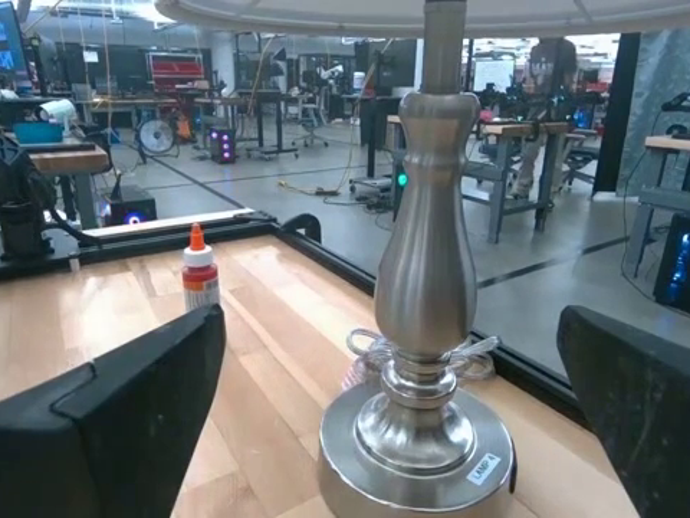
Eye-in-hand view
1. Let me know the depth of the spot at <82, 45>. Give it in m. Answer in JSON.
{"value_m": 4.19}
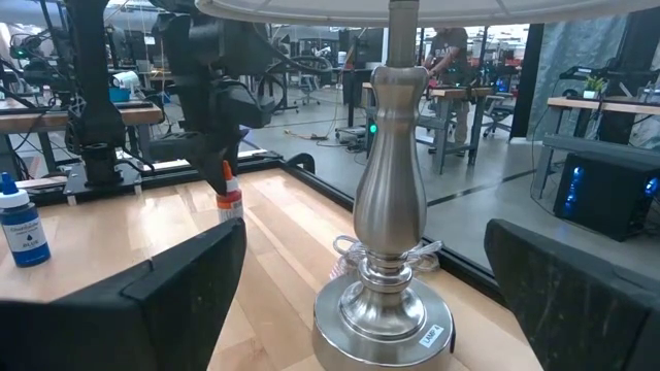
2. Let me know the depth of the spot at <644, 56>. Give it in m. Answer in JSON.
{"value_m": 2.62}
